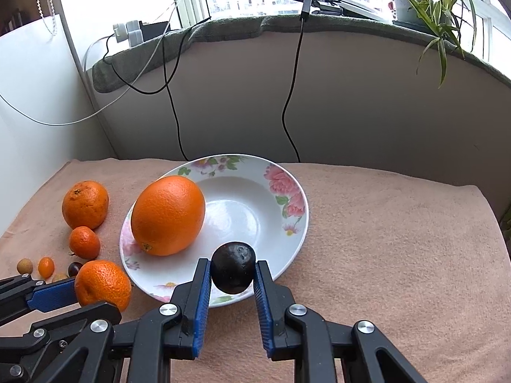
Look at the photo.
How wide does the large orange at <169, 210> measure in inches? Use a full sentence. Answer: The large orange at <169, 210> is roughly 2.4 inches across.
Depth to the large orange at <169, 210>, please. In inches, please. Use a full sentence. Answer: The range from the camera to the large orange at <169, 210> is 6.9 inches.
